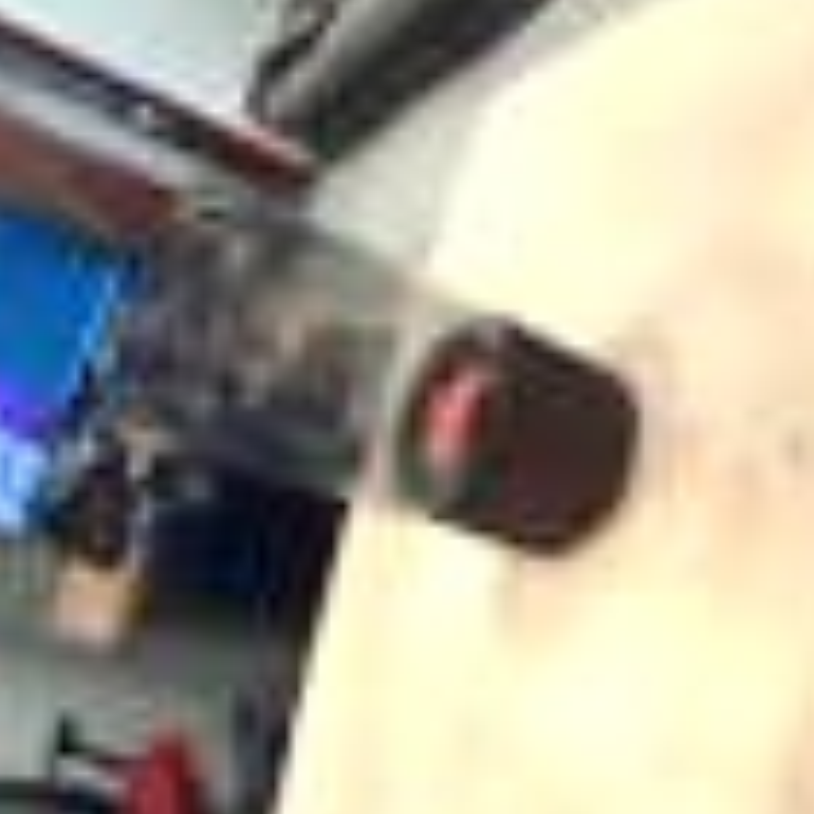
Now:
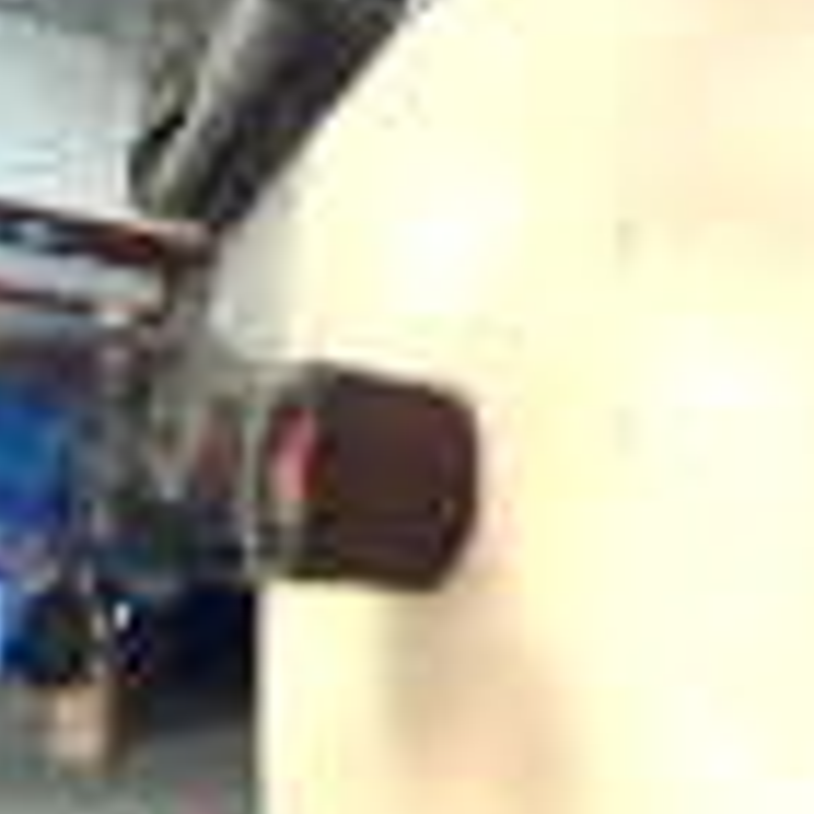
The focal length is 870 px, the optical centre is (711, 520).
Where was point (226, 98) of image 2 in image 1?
[363, 33]
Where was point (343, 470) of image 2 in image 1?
[511, 425]
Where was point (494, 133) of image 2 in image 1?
[695, 144]
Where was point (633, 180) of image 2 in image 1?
out of view
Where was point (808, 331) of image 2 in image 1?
out of view
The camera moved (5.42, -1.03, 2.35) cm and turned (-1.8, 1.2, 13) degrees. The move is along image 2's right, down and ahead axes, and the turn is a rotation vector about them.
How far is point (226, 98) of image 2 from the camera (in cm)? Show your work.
Match in image 1: (363, 33)
Lens distortion: too large to triangulate
Depth by eye ≈ 283.4 cm
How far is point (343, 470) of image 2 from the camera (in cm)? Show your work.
Match in image 1: (511, 425)
Lens distortion: too large to triangulate
Depth by eye ≈ 39.7 cm
